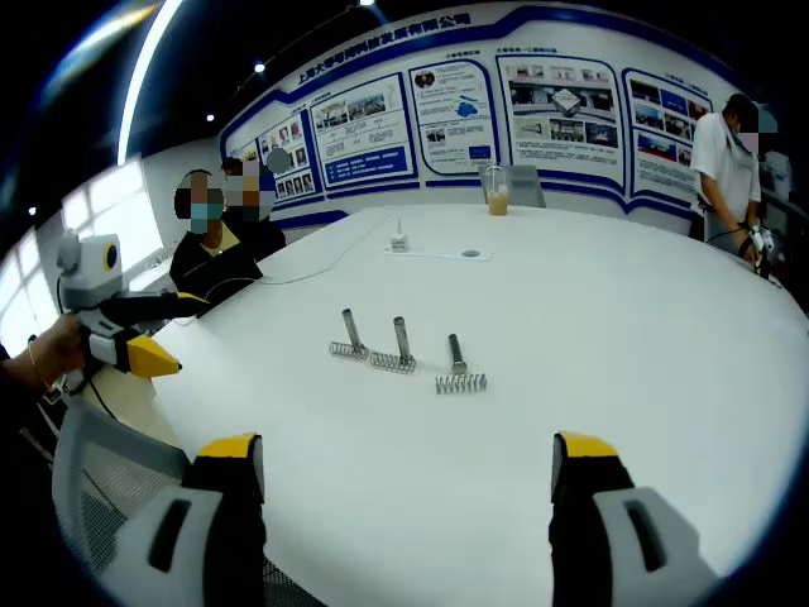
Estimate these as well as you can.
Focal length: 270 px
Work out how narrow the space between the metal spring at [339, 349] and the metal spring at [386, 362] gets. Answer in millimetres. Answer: 11
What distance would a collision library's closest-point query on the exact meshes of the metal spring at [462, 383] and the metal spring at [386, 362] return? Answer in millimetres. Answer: 35
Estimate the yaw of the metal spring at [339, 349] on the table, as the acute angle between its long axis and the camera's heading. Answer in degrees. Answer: 67
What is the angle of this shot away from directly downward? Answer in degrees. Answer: 60
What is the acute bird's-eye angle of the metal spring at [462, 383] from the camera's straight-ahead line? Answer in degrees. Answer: 75
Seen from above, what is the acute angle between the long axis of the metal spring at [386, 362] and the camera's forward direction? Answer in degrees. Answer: 66
